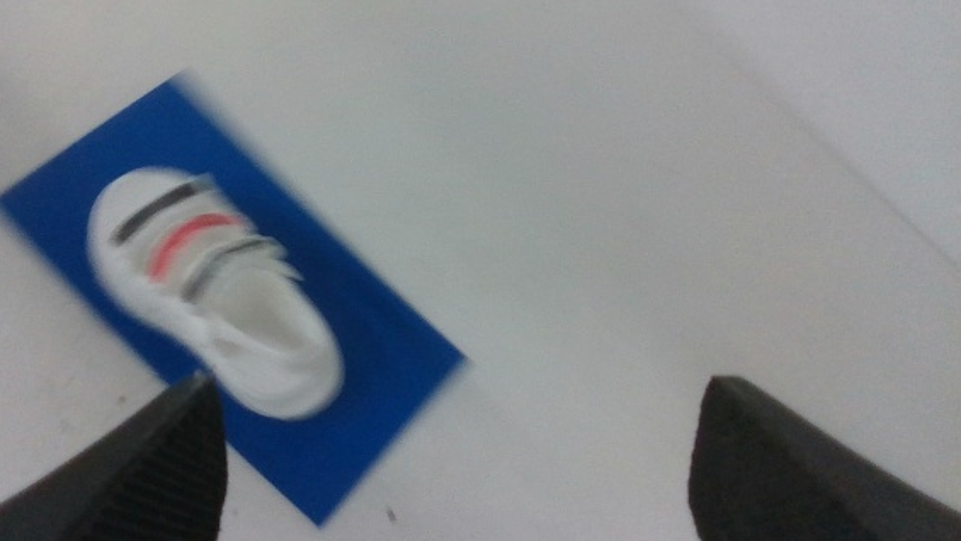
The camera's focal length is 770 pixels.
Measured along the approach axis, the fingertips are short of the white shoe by 19 centimeters.
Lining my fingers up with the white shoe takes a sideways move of 10 centimeters to the left.
